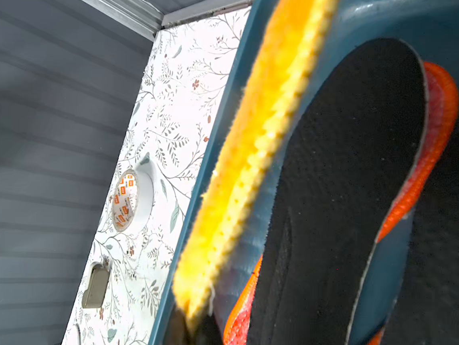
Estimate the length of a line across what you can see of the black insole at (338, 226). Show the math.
Real span ≈ 6.4 cm
Endpoints: (274, 204), (375, 240)
Apparent span = √((375 - 274)² + (240 - 204)²) = 107 px
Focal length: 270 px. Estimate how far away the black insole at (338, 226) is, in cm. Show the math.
Distance = focal length · real span / apparent span = 270 · 6.4 / 107 = 16.1 cm
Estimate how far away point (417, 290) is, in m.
0.124
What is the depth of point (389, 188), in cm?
14.1
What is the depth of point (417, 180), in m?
0.136
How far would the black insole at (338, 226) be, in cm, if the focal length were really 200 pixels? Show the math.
Distance = focal length · real span / apparent span = 200 · 6.4 / 107 = 12.0 cm
